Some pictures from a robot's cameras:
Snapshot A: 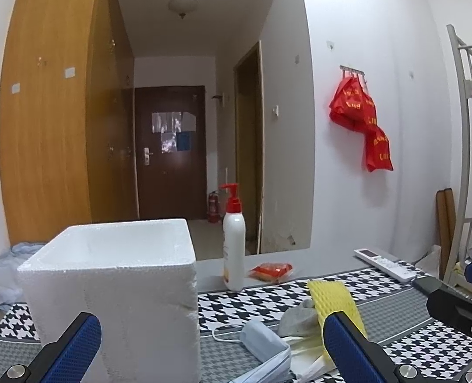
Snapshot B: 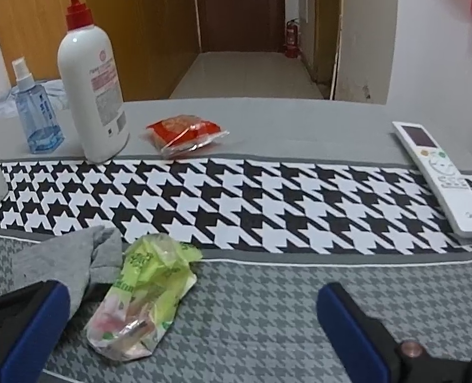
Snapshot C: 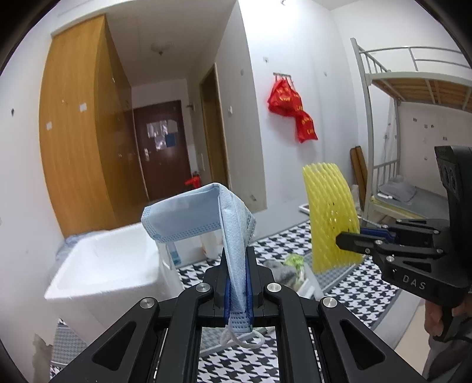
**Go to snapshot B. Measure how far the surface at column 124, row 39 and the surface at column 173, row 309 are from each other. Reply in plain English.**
167.2 cm or so.

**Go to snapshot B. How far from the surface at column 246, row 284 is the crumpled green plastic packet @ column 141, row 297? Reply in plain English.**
Approximately 7.2 cm.

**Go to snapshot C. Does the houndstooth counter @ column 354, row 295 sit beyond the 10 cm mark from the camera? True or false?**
true

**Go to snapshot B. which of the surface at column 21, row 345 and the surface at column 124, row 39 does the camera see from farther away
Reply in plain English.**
The more distant is the surface at column 124, row 39.

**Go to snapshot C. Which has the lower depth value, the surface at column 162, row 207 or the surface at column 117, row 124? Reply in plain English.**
That's the surface at column 162, row 207.

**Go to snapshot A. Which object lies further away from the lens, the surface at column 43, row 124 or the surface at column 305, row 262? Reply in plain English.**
The surface at column 43, row 124.

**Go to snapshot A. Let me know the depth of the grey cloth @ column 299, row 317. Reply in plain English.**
Maybe 35.7 cm.

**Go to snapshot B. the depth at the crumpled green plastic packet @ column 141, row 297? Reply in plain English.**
Approximately 15.2 cm.

